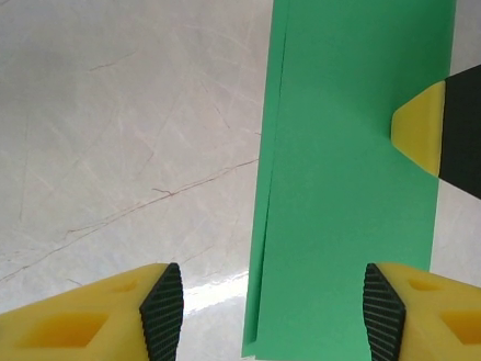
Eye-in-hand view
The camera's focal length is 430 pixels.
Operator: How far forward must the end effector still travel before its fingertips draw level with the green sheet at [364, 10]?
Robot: 13.2cm.
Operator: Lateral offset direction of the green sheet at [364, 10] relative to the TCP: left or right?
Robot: Right.
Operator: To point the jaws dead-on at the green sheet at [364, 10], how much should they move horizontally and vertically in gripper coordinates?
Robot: 4.4cm to the right and 3.2cm up.
